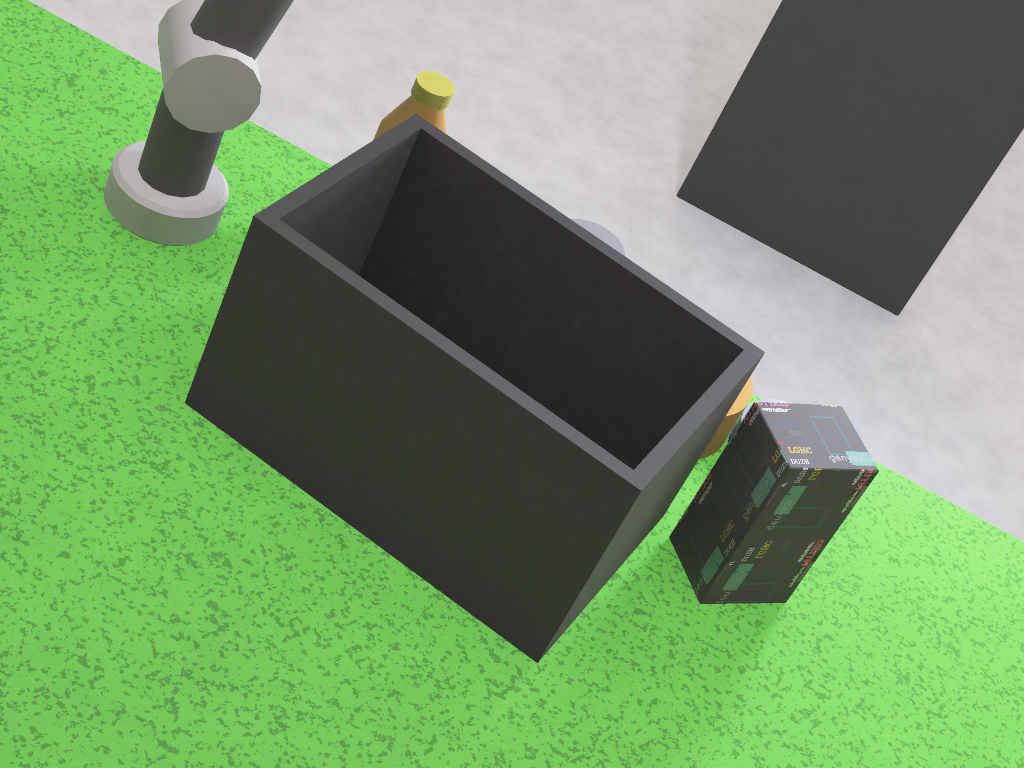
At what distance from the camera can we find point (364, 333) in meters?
1.210

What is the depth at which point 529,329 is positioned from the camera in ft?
4.547

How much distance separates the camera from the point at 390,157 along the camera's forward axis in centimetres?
133.6

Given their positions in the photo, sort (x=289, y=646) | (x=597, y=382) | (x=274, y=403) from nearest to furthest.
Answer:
(x=289, y=646), (x=274, y=403), (x=597, y=382)

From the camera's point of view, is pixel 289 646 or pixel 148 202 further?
pixel 148 202

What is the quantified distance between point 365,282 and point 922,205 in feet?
7.707

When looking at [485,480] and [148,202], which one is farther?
[148,202]

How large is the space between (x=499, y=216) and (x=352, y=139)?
77.93 inches

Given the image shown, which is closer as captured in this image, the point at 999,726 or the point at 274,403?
the point at 274,403

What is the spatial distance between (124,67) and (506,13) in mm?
2303

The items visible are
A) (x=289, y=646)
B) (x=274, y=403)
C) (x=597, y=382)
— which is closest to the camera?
(x=289, y=646)

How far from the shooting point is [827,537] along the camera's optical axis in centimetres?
135.0

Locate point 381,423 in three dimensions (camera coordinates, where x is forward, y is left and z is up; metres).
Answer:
(1.237, 0.084, -0.025)

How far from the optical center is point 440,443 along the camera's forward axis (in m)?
1.220

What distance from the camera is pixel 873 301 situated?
11.575 ft

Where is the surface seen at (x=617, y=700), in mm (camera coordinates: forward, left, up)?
(1266, -69, -208)

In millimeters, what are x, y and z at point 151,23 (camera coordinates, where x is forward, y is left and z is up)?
(3321, 623, 623)

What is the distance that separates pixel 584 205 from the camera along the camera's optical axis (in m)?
3.412

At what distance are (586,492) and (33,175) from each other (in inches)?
20.60

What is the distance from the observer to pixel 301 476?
1.293 m

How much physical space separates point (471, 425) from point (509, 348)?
209 mm

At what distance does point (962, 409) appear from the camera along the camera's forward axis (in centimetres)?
339.0

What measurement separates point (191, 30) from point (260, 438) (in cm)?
29.3
